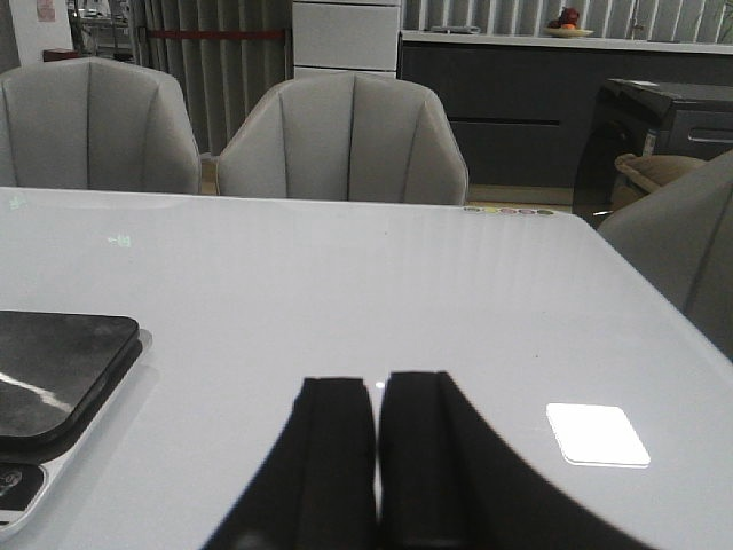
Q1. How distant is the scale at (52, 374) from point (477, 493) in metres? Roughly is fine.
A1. Straight line: 0.38 meters.

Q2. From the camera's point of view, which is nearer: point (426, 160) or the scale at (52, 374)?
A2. The scale at (52, 374).

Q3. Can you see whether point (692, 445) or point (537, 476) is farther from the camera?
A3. It would be point (692, 445).

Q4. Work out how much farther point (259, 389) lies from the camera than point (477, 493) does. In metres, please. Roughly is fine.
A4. 0.35 meters.

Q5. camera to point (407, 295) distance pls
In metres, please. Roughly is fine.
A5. 0.59 meters.

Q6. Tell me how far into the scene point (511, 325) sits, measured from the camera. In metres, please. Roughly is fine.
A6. I'd estimate 0.54 meters.

